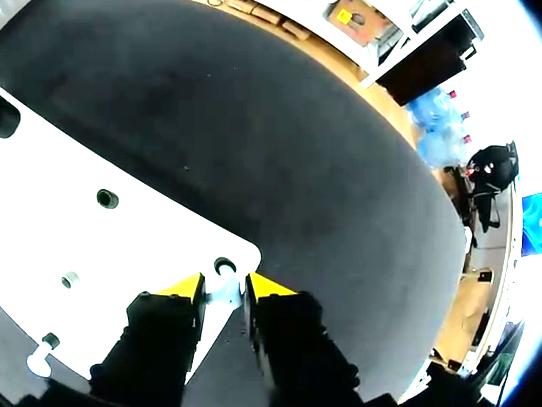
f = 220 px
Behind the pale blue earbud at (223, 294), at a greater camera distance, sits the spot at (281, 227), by 5 centimeters.
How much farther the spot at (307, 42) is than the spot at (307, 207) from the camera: 101 centimeters.
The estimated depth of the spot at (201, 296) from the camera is 9 centimeters.
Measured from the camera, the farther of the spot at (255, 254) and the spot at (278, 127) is the spot at (278, 127).
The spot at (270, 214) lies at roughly 15 centimeters from the camera.
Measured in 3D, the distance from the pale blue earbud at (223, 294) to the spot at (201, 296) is 1 centimeter.
